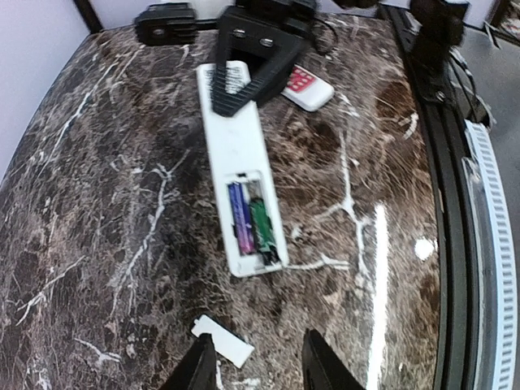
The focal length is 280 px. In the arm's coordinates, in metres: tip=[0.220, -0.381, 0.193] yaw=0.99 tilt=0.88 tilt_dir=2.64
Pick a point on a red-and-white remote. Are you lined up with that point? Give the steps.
Red-and-white remote: at (305, 88)
Where the gripper would land if it went straight down: (277, 330)
Offset right in the picture ≈ 0.056 m
Offset up in the picture ≈ 0.293 m
Picture right, in the arm's axes = (cos(yaw), sin(yaw)) = (cos(0.99), sin(0.99)) = (0.549, 0.836)
Picture up, in the arm's axes = (-sin(yaw), cos(yaw)) = (-0.836, 0.549)
Move = offset right × picture right + offset up × picture up = 0.056 × (0.549, 0.836) + 0.293 × (-0.836, 0.549) = (-0.214, 0.208) m
New position = tip + move = (0.220, -0.381) + (-0.214, 0.208) = (0.006, -0.173) m
Length of the move = √((-0.214)² + 0.208²) = 0.298 m
Lined up (within 0.02 m)? 0.298 ≥ 0.02, so no
